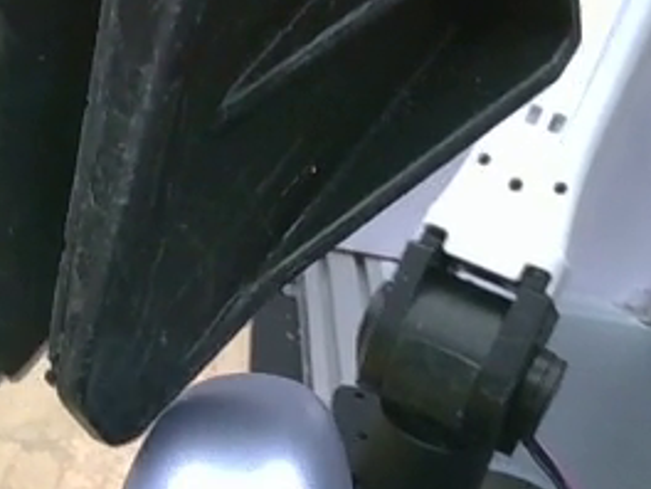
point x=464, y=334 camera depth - 40.8 cm
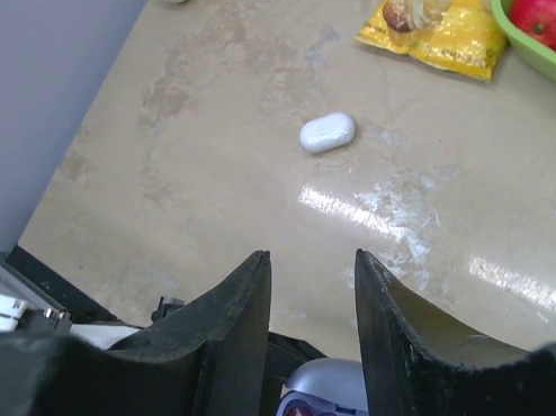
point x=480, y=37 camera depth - 45.3 cm
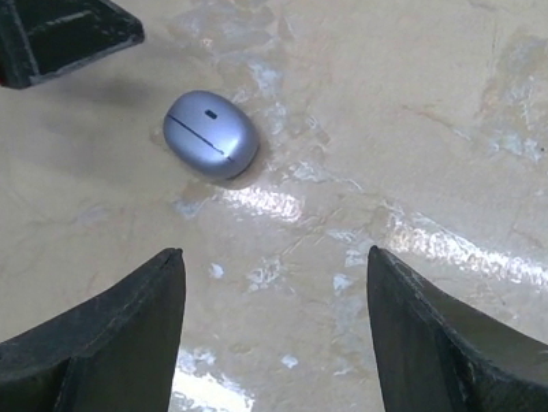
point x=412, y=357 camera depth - 9.8 cm
